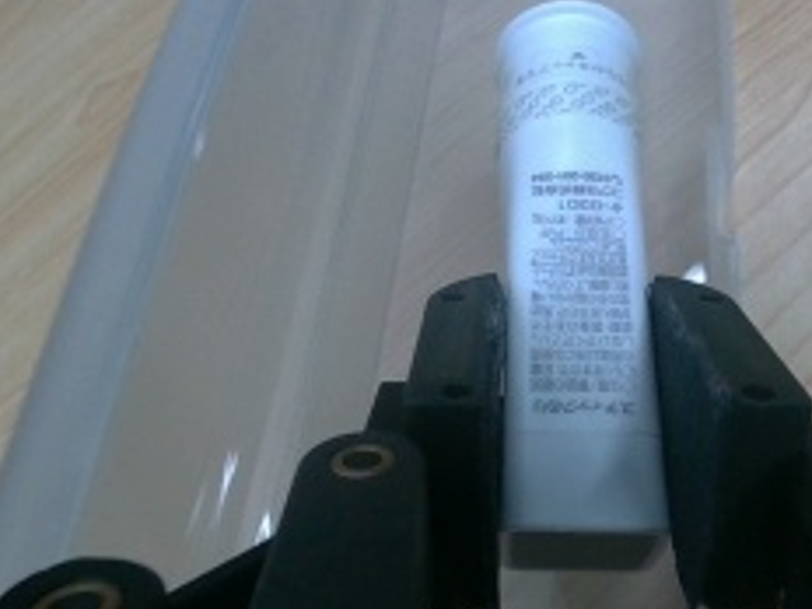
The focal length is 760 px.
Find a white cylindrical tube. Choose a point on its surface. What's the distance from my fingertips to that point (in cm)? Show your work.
Where the fingertips would meet: at (569, 369), depth ≈ 11.4 cm
White cylindrical tube: at (582, 470), depth ≈ 9.0 cm
Forward = object depth - fingertip depth = 9.0 - 11.4 = -2.4 cm
Right of the fingertips ≈ 0.0 cm
Down from the fingertips ≈ 1.0 cm
Total distance = √(forward² + right² + down²) = √((-2.4)² + 0.0² + 1.0²) = 2.6 cm
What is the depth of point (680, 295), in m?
0.096
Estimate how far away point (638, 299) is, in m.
0.100
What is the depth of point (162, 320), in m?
0.170
